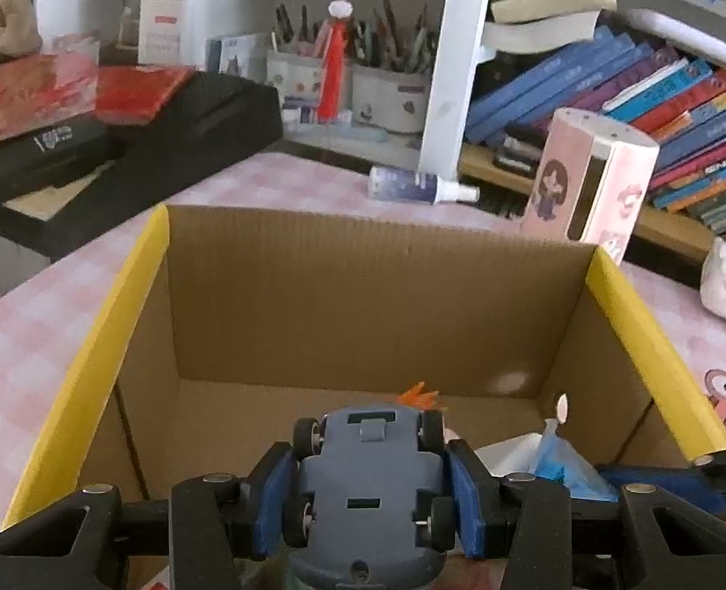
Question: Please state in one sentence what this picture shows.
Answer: A gripper holds a toy car with its underside facing the camera, above an open cardboard box containing several other items.

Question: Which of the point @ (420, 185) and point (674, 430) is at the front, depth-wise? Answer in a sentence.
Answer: Measured from the camera, the closer of the point @ (420, 185) and point (674, 430) is point (674, 430).

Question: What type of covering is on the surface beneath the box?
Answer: A pink and white checked cloth.

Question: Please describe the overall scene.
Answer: An open cardboard box with yellow edges stands on a table, and a black and blue gripper holds a toy vehicle over it. Various small objects lie inside the box, partly hidden by the gripper. Behind it are containers of pens, a pink cylindrical object and a shelf of colorful books.

